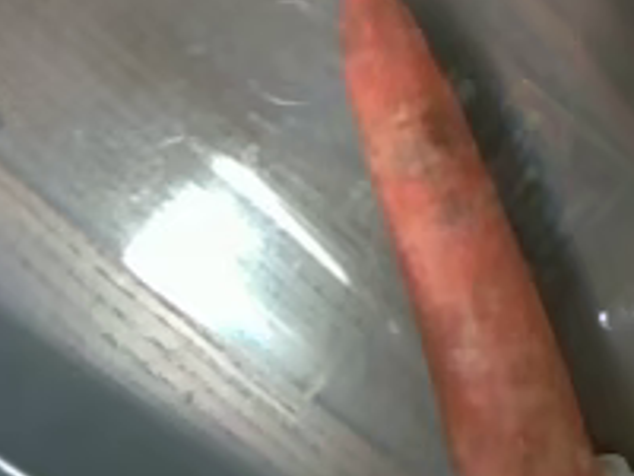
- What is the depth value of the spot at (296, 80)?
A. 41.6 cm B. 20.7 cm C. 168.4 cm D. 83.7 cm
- B. 20.7 cm
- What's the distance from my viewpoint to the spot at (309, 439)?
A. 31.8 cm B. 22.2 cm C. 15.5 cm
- B. 22.2 cm
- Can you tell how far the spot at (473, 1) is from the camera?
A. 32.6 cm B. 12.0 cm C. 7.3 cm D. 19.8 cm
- D. 19.8 cm
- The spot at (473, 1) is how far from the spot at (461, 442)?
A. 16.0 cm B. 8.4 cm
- B. 8.4 cm
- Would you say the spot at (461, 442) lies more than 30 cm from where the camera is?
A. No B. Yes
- A. No
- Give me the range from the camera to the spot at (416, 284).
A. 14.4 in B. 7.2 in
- B. 7.2 in
